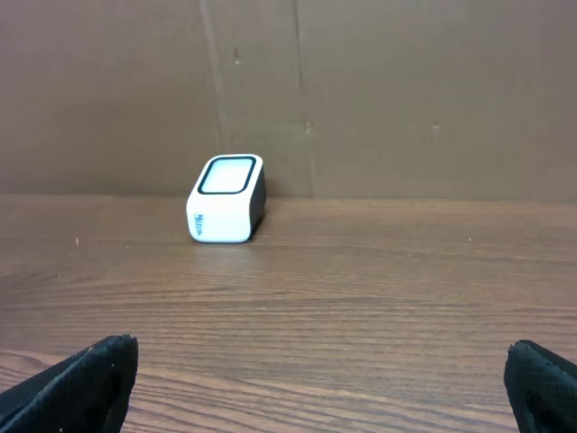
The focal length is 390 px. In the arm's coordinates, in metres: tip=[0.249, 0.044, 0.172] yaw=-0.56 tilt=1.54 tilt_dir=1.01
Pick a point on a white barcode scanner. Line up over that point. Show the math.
White barcode scanner: pixel (226, 199)
Going straight down, the gripper lands: below the image
Gap right in the image ≈ -0.138 m
Gap up in the image ≈ 0.408 m
Image right, in the arm's axes = (cos(yaw), sin(yaw)) = (cos(-0.56), sin(-0.56)) = (0.847, -0.531)
Image up, in the arm's axes = (-sin(yaw), cos(yaw)) = (0.531, 0.847)
Move = gap right · image right + gap up · image up = -0.138 · (0.847, -0.531) + 0.408 · (0.531, 0.847) = (0.100, 0.419) m
Target = tip + move = (0.249, 0.044) + (0.100, 0.419) = (0.349, 0.463) m
Distance to move = √(0.100² + 0.419²) = 0.431 m
Lined up to begin with (within 0.02 m)? 0.431 ≥ 0.02, so no
